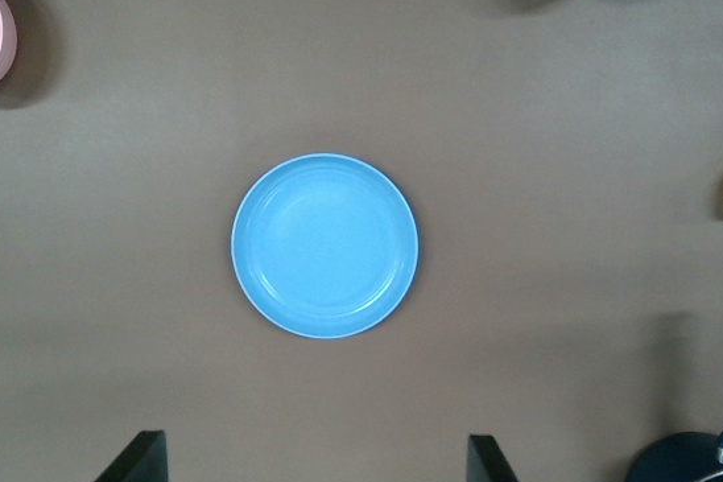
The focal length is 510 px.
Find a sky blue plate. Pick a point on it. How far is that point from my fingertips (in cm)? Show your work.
Where the fingertips would meet: at (321, 446), depth ≈ 16.4 cm
Sky blue plate: at (325, 244), depth ≈ 56.4 cm
Forward = object depth - fingertip depth = 56.4 - 16.4 = 40.0 cm
Right of the fingertips ≈ -2.3 cm
Down from the fingertips ≈ -7.7 cm
Straight-line distance = sqrt(forward^2 + right^2 + down^2) = sqrt(40.0^2 + (-2.3)^2 + (-7.7)^2) = 40.8 cm
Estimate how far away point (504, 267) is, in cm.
57.1
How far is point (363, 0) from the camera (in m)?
0.528
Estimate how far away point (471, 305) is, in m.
0.579
